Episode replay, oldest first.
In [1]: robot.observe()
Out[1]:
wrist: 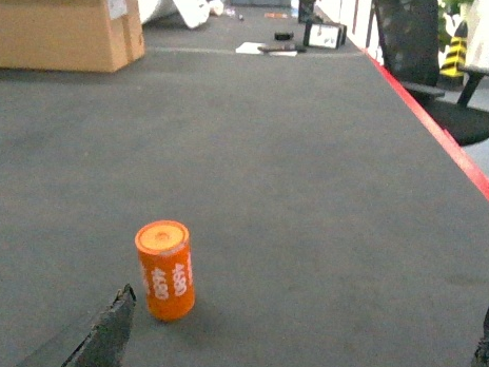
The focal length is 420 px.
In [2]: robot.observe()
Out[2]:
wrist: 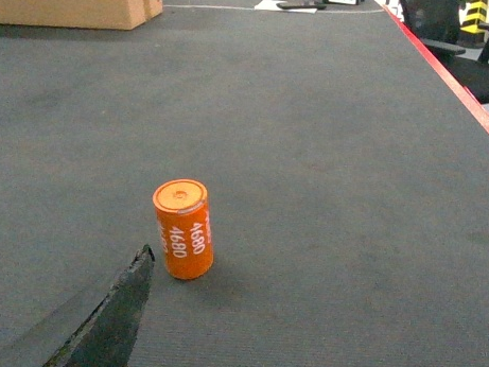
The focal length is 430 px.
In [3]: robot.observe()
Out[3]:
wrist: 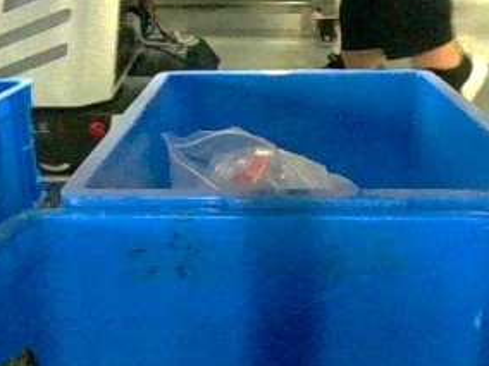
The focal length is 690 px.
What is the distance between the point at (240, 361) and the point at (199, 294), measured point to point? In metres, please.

A string stretched from the point at (240, 361) to the point at (199, 294) would measure 0.057m.

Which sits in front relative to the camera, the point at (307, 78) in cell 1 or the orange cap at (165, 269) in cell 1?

Between the point at (307, 78) in cell 1 and the orange cap at (165, 269) in cell 1, the one that comes first in depth is the orange cap at (165, 269) in cell 1.

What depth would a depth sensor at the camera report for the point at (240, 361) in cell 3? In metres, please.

The point at (240, 361) in cell 3 has a depth from the camera of 0.470m.

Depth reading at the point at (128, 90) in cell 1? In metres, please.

The estimated depth of the point at (128, 90) in cell 1 from the camera is 1.059m.

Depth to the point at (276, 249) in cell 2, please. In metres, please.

Measured from the camera, the point at (276, 249) in cell 2 is 0.426m away.

